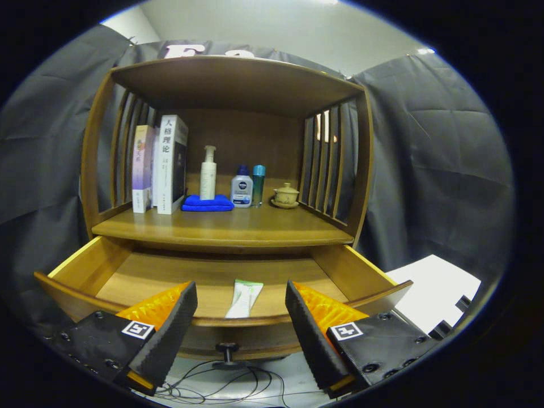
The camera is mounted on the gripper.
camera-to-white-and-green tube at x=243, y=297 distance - 279 millimetres
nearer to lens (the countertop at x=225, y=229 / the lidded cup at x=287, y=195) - The countertop
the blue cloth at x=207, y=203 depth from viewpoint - 452 millimetres
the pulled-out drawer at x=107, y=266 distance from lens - 228 millimetres
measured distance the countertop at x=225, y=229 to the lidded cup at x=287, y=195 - 285 millimetres
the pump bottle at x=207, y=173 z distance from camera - 489 millimetres
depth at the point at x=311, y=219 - 489 millimetres
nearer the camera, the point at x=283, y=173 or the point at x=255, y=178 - The point at x=255, y=178
